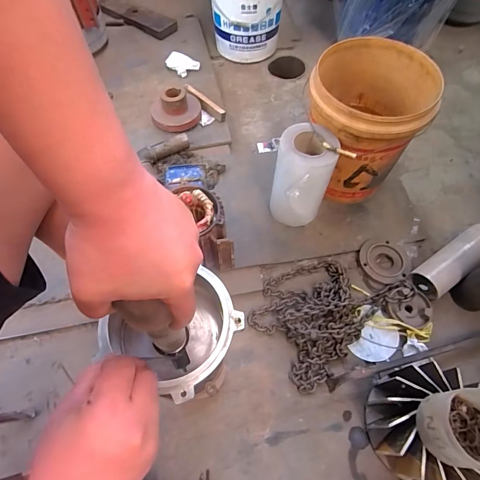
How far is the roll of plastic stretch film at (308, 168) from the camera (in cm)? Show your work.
Edges: (316, 125), (288, 225)
Real span ≈ 26.4 cm
Span in the image = √((316 - 288)² + (225 - 125)²) = 104 px
Focal length ≈ 330 px
Distance from the camera = focal length × real span / span in the image = 330 × 26.4 / 104 = 83.8 cm
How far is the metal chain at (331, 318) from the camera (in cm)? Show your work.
Edges: (295, 386), (407, 277)
Real span ≈ 37.8 cm
Span in the image = √((407 - 295)² + (386 - 277)²) = 156 px
Distance from the camera = focal length × real span / span in the image = 330 × 37.8 / 156 = 80.0 cm
